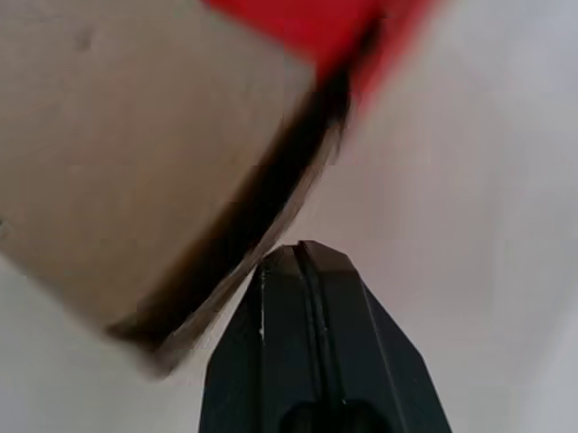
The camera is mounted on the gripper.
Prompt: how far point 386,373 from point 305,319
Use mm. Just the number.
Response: 14

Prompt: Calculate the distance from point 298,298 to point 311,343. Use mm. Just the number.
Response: 9

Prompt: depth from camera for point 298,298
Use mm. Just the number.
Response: 70

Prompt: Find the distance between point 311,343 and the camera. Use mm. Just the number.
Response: 63

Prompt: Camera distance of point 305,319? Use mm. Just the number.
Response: 67

